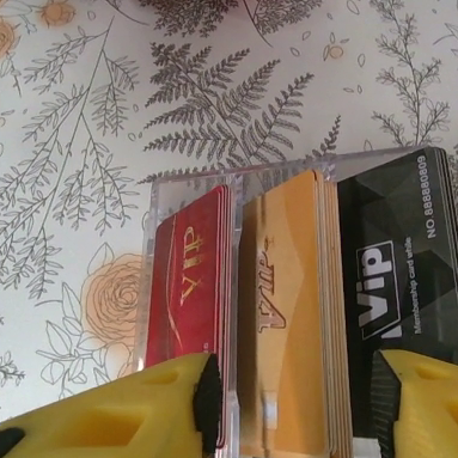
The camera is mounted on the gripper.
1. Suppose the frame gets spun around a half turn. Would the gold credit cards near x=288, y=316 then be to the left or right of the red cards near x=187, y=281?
Left.
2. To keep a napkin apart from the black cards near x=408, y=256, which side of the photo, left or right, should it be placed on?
Left.
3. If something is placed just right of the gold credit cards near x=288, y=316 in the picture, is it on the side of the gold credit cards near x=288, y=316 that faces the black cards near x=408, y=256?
Yes.
